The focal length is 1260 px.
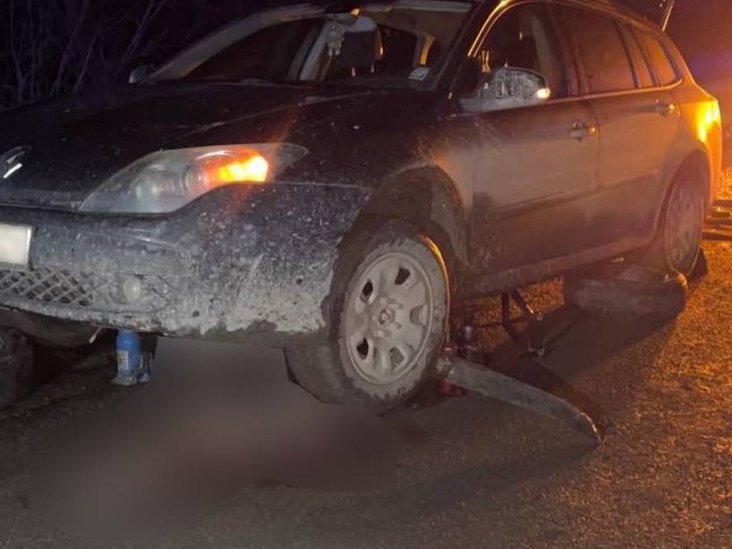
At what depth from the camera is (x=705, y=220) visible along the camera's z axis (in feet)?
25.2

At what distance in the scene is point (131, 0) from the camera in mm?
20306

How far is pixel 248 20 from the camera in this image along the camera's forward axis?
629 cm

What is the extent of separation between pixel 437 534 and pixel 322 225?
121 cm

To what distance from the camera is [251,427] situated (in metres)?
4.72

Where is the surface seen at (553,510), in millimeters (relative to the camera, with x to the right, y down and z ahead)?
(595, 752, 4100)

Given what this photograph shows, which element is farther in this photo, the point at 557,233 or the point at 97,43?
the point at 97,43

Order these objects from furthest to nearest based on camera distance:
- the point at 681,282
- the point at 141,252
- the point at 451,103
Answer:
1. the point at 681,282
2. the point at 451,103
3. the point at 141,252

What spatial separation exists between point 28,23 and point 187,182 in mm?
9812

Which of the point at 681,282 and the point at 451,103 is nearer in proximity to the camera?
the point at 451,103

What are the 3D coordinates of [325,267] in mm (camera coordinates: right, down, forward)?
(-145, -24, 4488)

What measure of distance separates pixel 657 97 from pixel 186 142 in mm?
3153

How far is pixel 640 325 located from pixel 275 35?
235 centimetres

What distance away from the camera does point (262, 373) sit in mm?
5102

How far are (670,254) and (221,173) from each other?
3.41 metres

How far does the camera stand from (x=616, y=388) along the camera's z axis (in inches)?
212

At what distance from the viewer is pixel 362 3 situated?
6.06 meters

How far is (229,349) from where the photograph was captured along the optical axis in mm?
5128

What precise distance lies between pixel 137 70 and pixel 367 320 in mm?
2208

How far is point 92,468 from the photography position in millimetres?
4289

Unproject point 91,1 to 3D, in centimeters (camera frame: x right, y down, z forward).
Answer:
(-367, -365, 1645)

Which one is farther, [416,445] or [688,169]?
[688,169]

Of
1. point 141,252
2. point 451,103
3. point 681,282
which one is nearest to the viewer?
point 141,252
